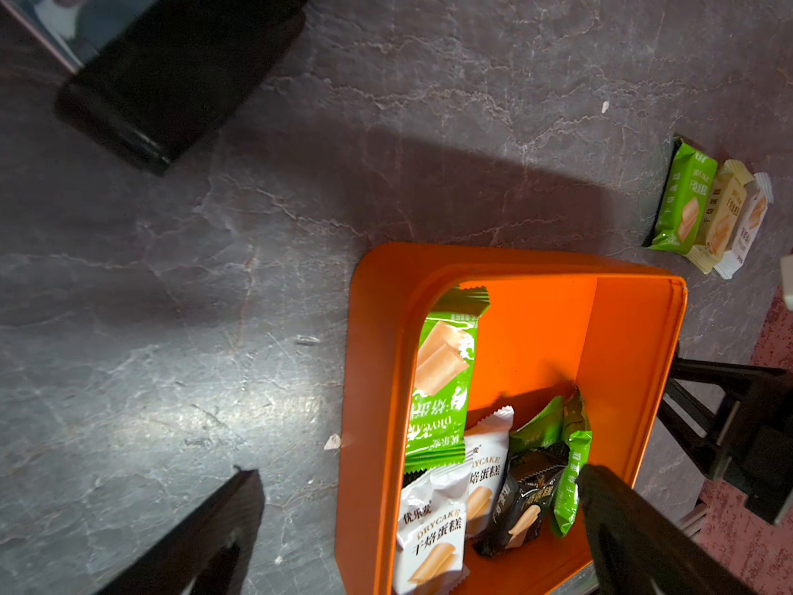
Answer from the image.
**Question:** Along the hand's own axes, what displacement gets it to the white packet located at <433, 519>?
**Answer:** 0.006m right, 0.085m down, 0.042m forward.

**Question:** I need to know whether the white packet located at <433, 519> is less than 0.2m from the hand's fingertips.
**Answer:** Yes.

